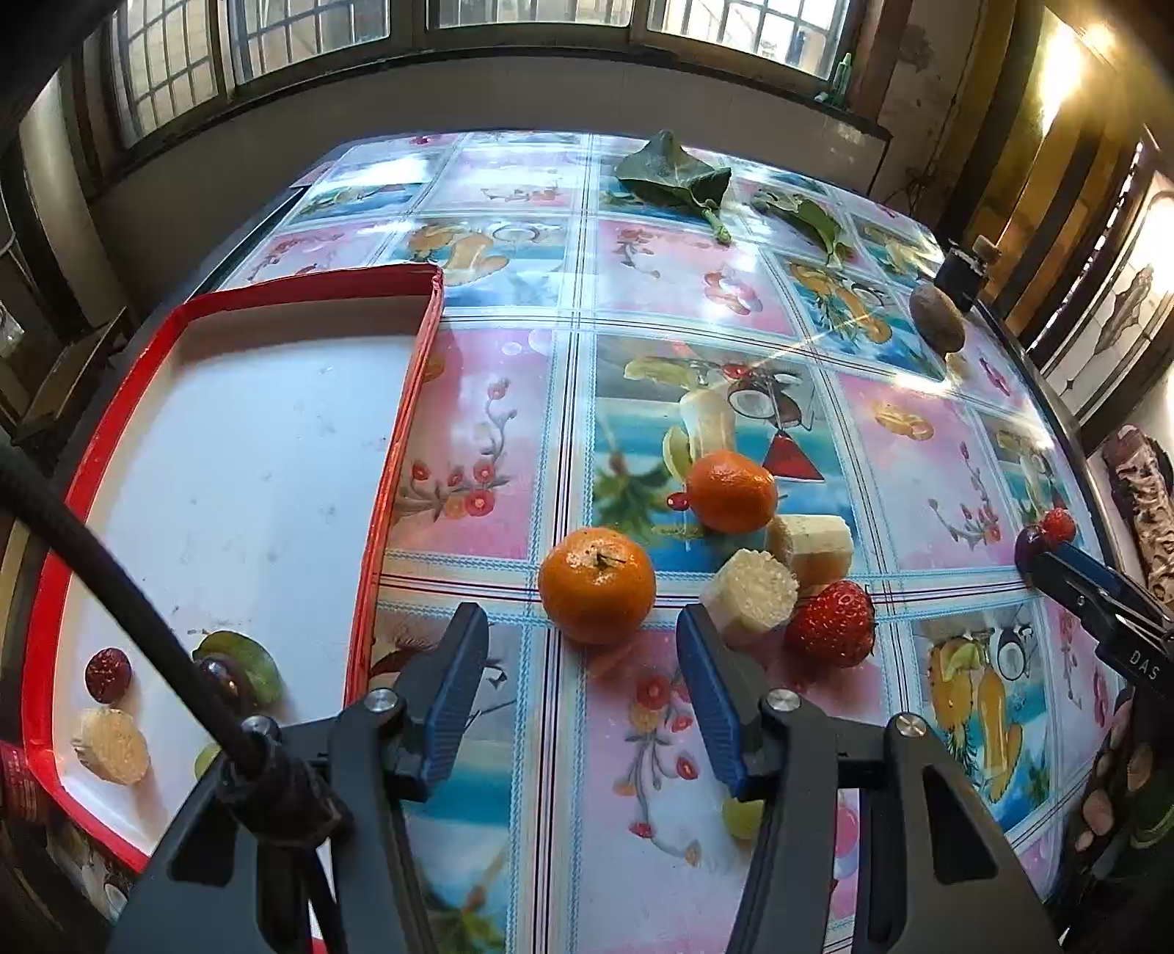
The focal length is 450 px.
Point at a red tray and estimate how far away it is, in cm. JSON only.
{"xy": [396, 439], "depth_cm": 14.4}
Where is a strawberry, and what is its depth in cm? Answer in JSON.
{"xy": [830, 623], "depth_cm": 13.0}
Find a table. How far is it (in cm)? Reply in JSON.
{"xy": [734, 293], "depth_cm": 25.8}
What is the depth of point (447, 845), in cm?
10.5
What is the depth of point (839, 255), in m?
0.324
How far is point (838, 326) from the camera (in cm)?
25.7
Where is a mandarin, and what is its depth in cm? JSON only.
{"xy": [596, 585], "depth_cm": 12.6}
